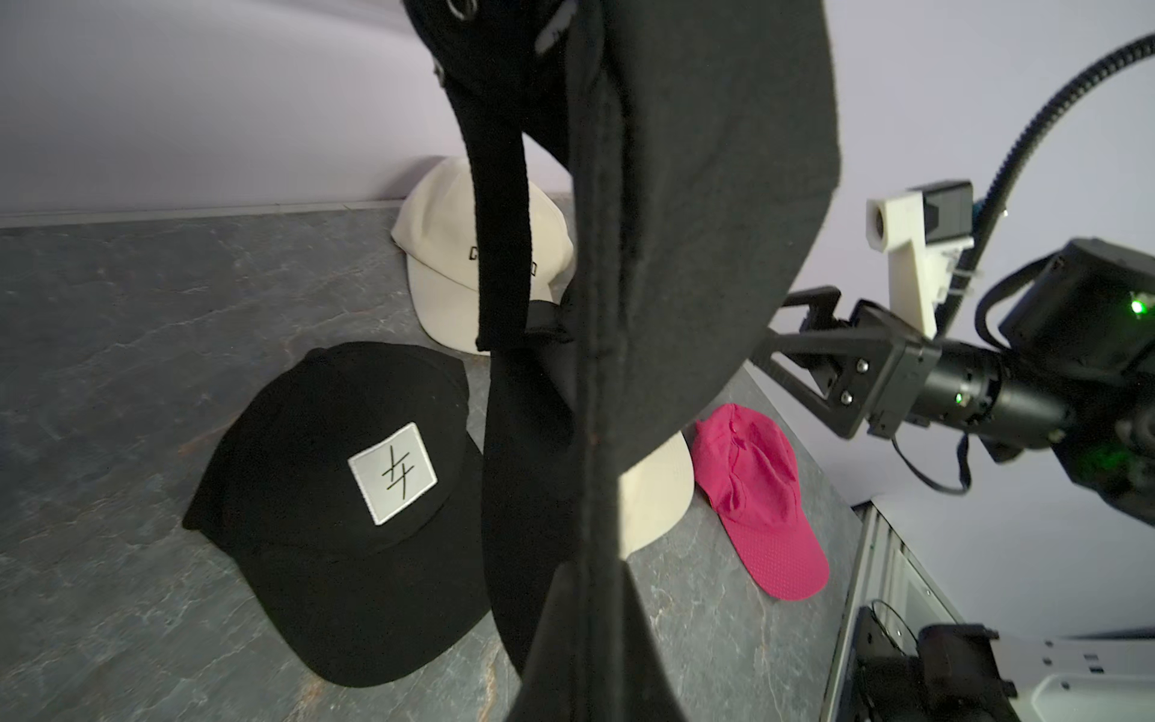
From the camera's view, which side of the black baseball cap at 358,562 should I push, left or right, to slide it toward the pink cap at 743,455?
Answer: Left
Suppose the arm on whichever side of the frame is closer handles the black baseball cap at 358,562. Is that the right-side arm?
Answer: No
